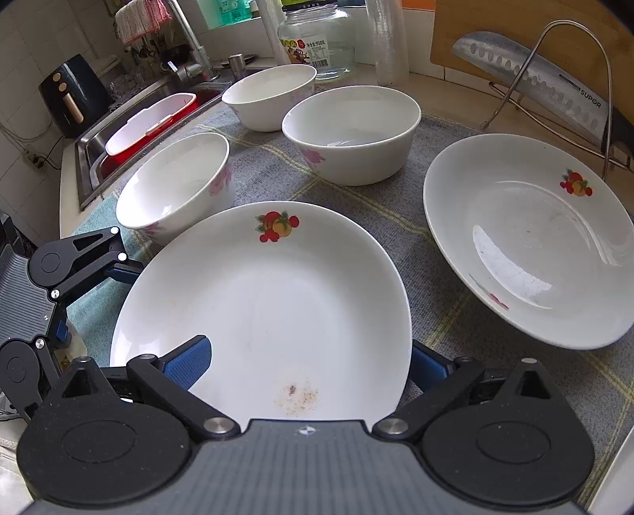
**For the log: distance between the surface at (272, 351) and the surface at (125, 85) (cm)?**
109.0 cm

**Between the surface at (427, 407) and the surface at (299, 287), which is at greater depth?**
the surface at (299, 287)

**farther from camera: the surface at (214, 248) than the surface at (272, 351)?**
yes

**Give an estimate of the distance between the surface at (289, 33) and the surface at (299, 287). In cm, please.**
37.1 cm

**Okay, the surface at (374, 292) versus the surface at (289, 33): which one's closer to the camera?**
the surface at (374, 292)

